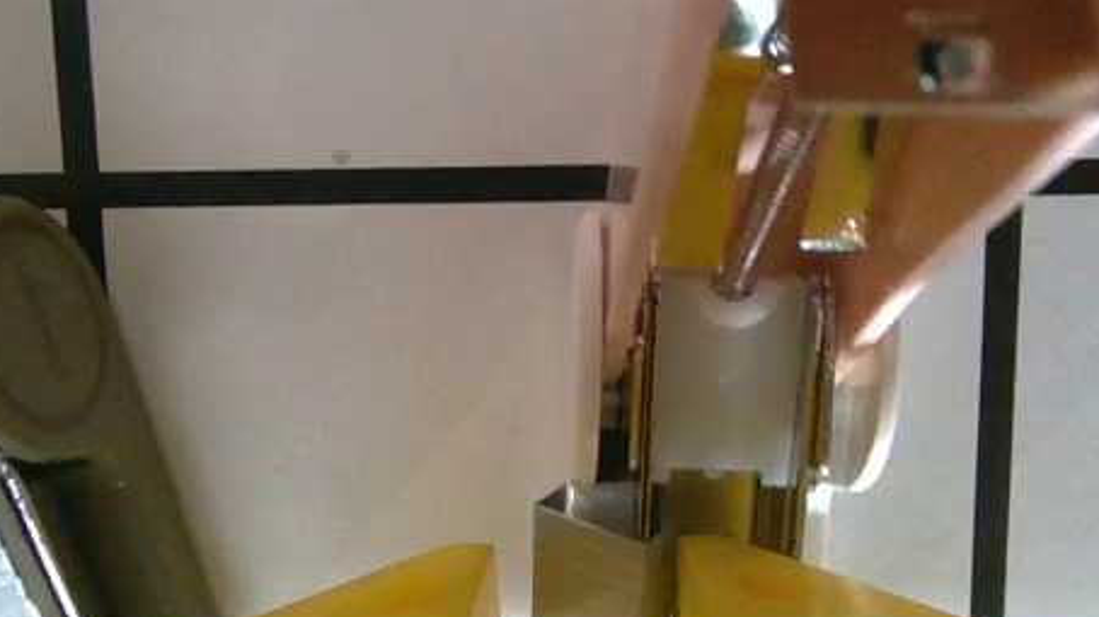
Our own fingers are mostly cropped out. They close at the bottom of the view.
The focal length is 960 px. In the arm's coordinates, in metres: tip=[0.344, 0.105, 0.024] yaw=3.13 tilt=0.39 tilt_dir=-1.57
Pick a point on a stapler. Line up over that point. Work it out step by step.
Stapler: at (722, 376)
Where the gripper would land: (584, 590)
Gap right in the image ~ 0.013 m
Gap up in the image ~ 0.022 m
Image right, in the arm's axes = (cos(yaw), sin(yaw)) = (cos(3.13), sin(3.13)) = (-1.000, 0.012)
Image up, in the arm's axes = (-sin(yaw), cos(yaw)) = (-0.012, -1.000)
Move = gap right * image right + gap up * image up = 0.013 * (-1.000, 0.012) + 0.022 * (-0.012, -1.000) = (-0.013, -0.022) m
Target = tip + move = (0.344, 0.105) + (-0.013, -0.022) = (0.331, 0.083) m
Length of the move = sqrt((-0.013)**2 + (-0.022)**2) = 0.026 m
Lined up before moving (within 0.02 m)? 0.026 >= 0.02, so no
